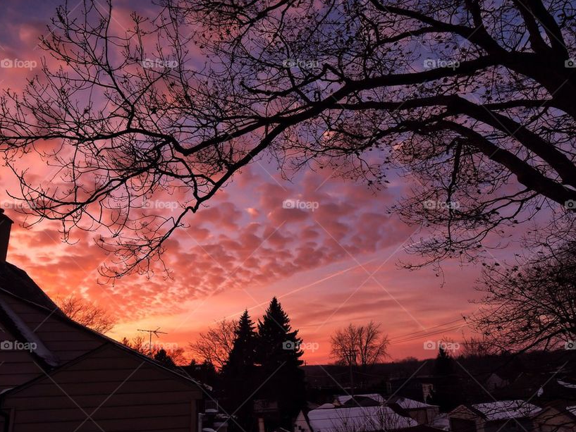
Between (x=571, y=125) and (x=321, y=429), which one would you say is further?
(x=321, y=429)

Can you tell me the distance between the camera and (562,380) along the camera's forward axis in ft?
14.5

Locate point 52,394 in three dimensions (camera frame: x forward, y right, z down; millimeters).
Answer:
(7630, -4413, 3341)

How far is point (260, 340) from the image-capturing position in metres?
50.0

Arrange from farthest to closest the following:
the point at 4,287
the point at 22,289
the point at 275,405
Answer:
the point at 275,405 > the point at 22,289 > the point at 4,287

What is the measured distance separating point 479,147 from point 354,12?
2.26 m

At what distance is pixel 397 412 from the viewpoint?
29660mm

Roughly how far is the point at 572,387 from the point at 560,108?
3.09 meters

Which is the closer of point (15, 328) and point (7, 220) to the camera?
point (15, 328)

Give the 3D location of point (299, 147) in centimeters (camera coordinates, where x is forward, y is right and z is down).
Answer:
(576, 16, -96)

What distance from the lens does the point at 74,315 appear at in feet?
131

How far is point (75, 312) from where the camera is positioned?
40.2 m

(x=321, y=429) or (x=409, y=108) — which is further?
(x=321, y=429)

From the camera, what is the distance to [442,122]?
17.4 ft

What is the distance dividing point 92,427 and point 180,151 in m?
6.26

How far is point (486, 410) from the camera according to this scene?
4.79m

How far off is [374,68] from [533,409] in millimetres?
4420

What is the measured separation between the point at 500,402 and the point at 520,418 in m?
0.34

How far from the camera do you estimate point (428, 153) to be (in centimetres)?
631

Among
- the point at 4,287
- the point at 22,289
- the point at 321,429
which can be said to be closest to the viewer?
the point at 4,287

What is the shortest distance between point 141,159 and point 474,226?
4387mm

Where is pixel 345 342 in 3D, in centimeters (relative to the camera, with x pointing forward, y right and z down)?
(5344, 756, 1651)

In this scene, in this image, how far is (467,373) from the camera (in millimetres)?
4572
